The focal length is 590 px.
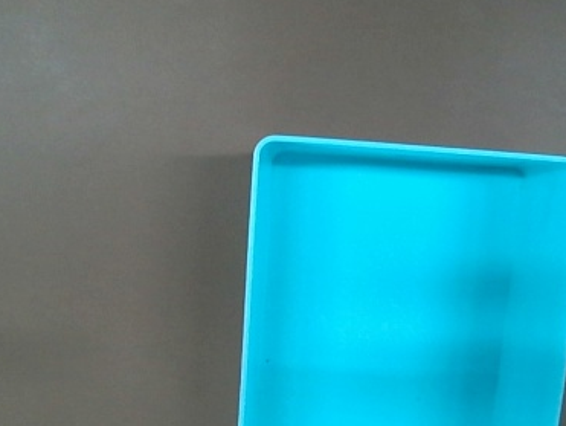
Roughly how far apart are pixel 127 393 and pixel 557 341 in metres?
0.373

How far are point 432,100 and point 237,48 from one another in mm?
172

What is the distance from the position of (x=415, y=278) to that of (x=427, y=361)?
0.078 m

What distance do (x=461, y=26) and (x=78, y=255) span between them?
0.387 m

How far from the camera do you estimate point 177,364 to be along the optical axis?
535 millimetres

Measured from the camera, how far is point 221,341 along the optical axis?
20.97 inches

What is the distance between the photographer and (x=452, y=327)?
53.0cm

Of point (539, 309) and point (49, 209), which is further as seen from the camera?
point (49, 209)

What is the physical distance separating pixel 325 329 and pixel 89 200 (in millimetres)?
239

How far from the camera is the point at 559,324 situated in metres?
0.450

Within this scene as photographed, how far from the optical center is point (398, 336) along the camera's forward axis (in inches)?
20.92

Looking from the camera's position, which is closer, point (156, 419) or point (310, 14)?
point (310, 14)

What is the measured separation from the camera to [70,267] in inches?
20.78

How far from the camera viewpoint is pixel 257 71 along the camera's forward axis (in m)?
0.508

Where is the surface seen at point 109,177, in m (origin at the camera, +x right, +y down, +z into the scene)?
(-0.152, -0.030, 0.519)

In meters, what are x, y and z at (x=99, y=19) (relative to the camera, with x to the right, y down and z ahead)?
(-0.155, -0.164, 0.505)

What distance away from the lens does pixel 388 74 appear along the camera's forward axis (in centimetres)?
50.7

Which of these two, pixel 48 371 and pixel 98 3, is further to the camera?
pixel 48 371

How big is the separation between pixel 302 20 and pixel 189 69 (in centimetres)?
10.4

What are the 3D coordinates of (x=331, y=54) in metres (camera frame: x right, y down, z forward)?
(0.041, -0.134, 0.506)

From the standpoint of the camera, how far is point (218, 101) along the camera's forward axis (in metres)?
0.511
